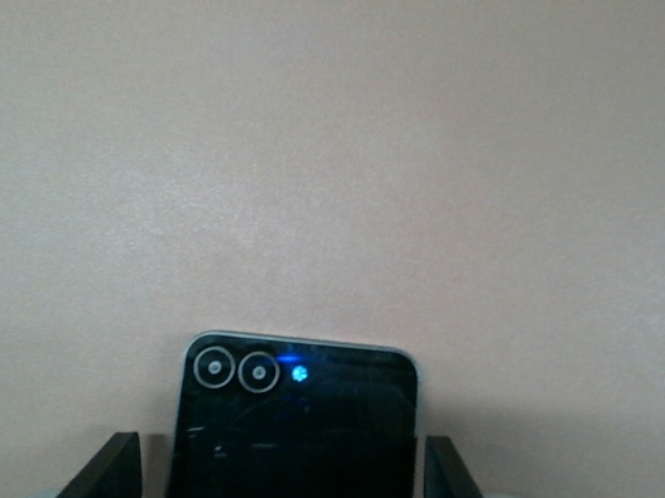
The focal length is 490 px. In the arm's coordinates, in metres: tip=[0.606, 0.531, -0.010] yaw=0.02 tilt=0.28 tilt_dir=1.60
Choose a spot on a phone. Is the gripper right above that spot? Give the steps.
Phone: pixel (293, 464)
Spot straight below the gripper: (287, 448)
Error right in the image ≈ 0.003 m
Error up in the image ≈ -0.003 m
Image right, in the arm's axes = (cos(yaw), sin(yaw)) = (cos(0.02), sin(0.02)) = (1.000, 0.020)
Image up, in the arm's axes = (-sin(yaw), cos(yaw)) = (-0.020, 1.000)
Move = error right × image right + error up × image up = 0.003 × (1.000, 0.020) + (-0.003) × (-0.020, 1.000) = (0.003, -0.003) m
New position = tip + move = (0.606, 0.531) + (0.003, -0.003) = (0.609, 0.528) m
Length of the move = √(0.003² + (-0.003)²) = 0.004 m
Lined up (within 0.02 m)? 0.004 < 0.02, so yes
